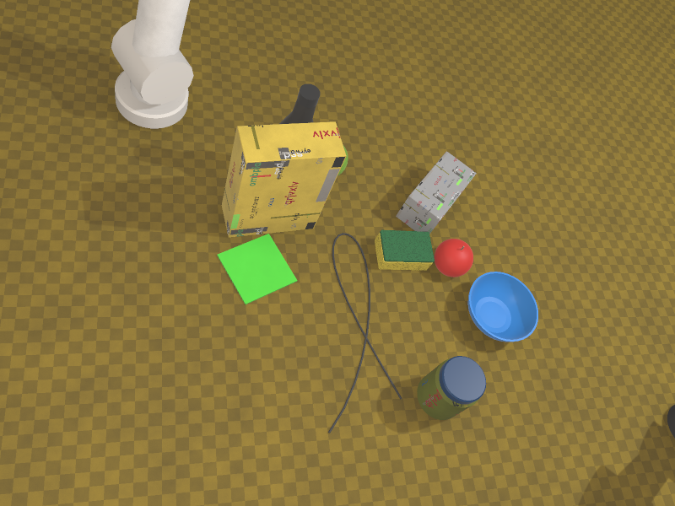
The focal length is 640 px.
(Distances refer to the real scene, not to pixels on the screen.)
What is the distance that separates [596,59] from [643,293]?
23.83 inches

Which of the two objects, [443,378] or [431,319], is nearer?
[443,378]

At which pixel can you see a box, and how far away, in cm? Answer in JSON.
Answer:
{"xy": [280, 176], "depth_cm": 90.8}

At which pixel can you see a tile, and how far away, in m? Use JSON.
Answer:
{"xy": [256, 268], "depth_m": 1.015}

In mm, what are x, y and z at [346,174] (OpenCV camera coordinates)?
(16, -140, 1152)

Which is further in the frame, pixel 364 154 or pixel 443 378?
pixel 364 154

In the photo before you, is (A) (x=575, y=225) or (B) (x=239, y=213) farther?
(A) (x=575, y=225)

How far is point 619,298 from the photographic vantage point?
1.18 m

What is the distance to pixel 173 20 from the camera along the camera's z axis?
36.75 inches

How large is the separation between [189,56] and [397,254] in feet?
1.76

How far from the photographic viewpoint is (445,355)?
1.03 m

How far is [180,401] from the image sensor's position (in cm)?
89.3

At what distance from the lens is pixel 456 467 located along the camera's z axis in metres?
0.95

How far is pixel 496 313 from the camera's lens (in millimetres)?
1092

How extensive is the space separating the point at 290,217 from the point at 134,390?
349 mm

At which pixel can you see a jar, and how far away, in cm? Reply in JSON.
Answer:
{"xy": [451, 388], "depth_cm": 90.0}

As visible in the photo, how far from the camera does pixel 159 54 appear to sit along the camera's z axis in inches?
38.57

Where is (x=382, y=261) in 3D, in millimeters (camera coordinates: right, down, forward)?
(74, 15, 1057)

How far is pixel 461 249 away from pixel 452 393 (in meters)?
0.27

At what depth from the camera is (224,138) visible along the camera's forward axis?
112.0 centimetres
